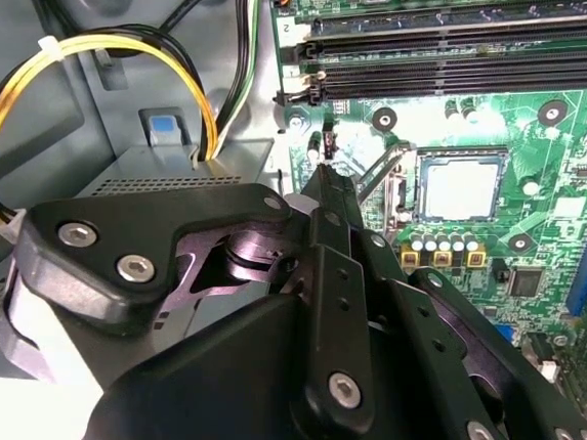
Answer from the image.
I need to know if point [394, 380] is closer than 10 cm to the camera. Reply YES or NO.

YES.

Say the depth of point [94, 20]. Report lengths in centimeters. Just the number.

20.1

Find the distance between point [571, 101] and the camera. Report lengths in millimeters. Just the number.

178

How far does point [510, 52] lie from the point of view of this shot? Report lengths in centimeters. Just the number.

16.9

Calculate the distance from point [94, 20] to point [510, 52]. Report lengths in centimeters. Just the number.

19.6

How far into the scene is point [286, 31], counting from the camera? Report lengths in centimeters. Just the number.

17.8

